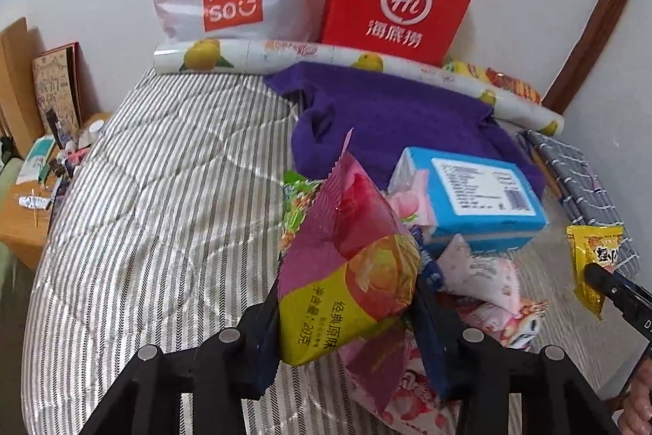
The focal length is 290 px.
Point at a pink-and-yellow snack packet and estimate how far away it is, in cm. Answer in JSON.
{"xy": [351, 263], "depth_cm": 9.0}
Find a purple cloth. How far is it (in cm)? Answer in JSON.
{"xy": [392, 114], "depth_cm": 39.5}
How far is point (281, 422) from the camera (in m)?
0.142
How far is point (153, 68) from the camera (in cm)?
34.3
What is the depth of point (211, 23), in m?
0.317
